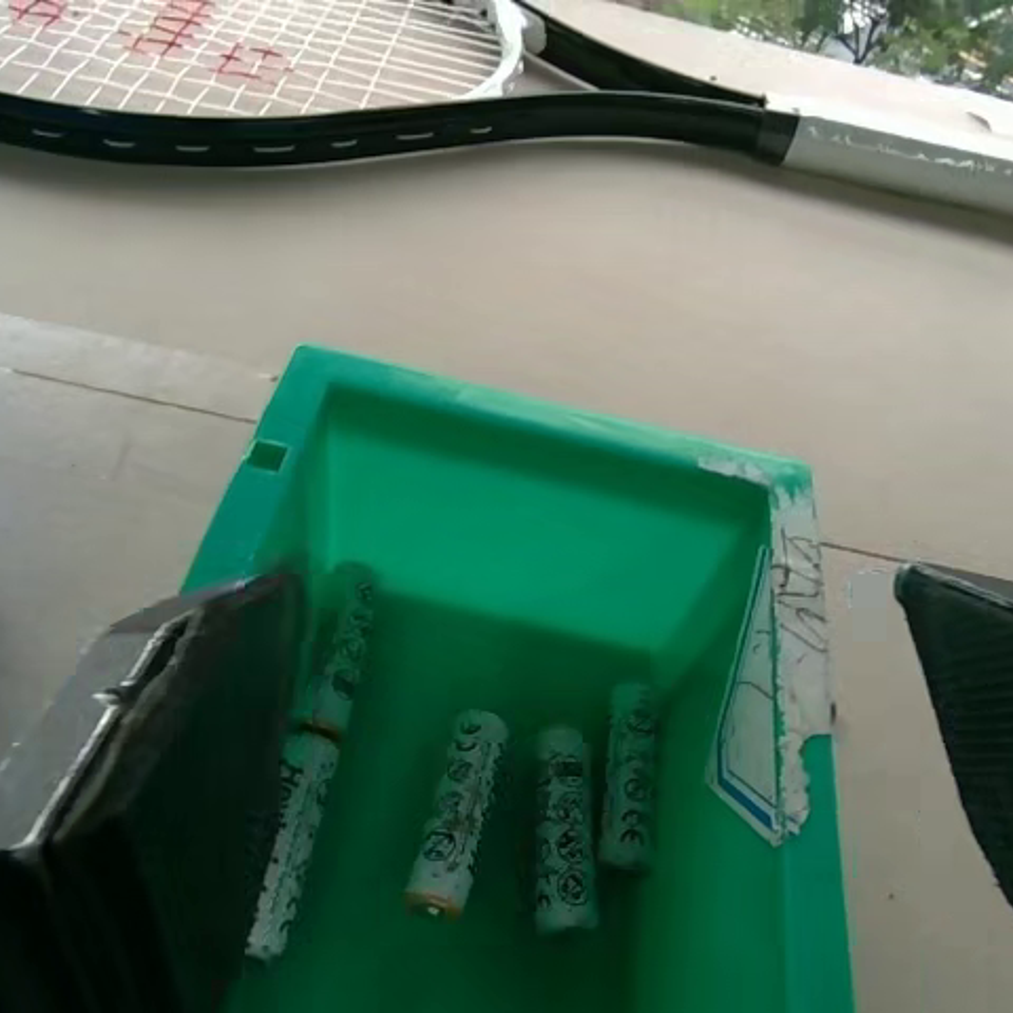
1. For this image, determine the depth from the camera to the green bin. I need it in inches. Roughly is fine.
8 inches.
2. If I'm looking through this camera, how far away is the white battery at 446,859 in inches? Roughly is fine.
7 inches.
